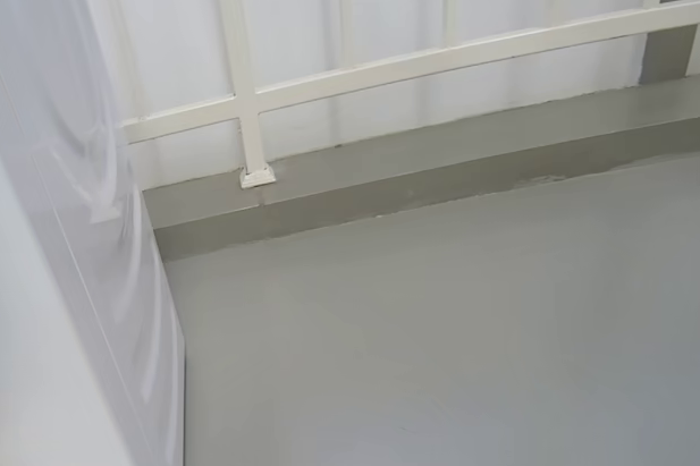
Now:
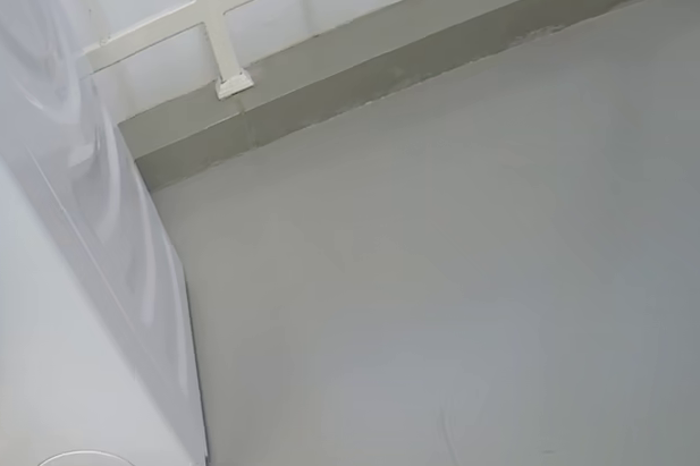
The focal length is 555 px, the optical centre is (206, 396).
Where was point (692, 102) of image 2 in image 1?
[678, 262]
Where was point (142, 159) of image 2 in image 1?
[161, 230]
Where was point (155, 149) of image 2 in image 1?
[176, 223]
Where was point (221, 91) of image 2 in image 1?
[245, 181]
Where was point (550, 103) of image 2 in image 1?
[548, 242]
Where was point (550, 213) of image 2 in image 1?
[538, 346]
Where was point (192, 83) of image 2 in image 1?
[219, 167]
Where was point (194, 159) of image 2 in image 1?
[210, 238]
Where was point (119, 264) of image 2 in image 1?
[127, 336]
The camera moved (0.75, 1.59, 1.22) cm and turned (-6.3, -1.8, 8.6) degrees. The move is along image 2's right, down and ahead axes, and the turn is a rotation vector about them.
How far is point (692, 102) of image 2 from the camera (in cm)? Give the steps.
In image 1: (678, 262)
Lens distortion: too large to triangulate
Depth by eye: about 63.9 cm
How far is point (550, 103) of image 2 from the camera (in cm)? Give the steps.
In image 1: (548, 242)
Lens distortion: too large to triangulate
Depth by eye: about 75.9 cm
